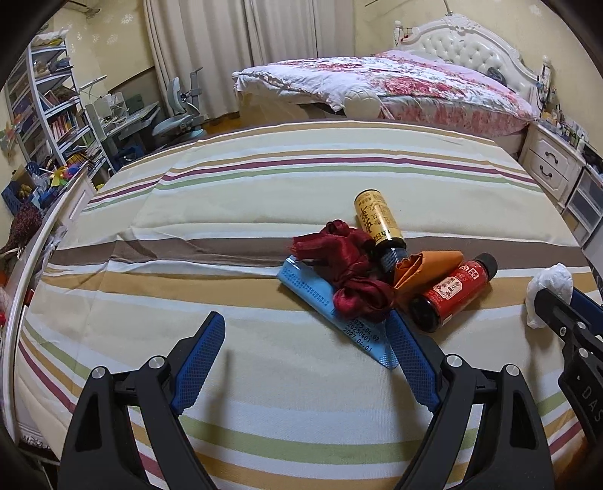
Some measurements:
Prompt: Is the point at (311, 304) less than 8.8 inches from the camera?
Options: No | Yes
Response: Yes

Prompt: Estimate, in the real 3D scene, the distance from the point at (286, 112) to the point at (279, 372).
Options: 385.1 inches | 182.3 inches | 86.3 inches | 40.8 inches
Response: 40.8 inches

Prompt: Is the separation between the point at (232, 126) and the camera under 70 inches?
Options: No | Yes
Response: No

Prompt: Tell me how far into the scene the point at (393, 329) sits, measured from the camera.
Options: 4.0 inches | 8.2 inches
Response: 4.0 inches

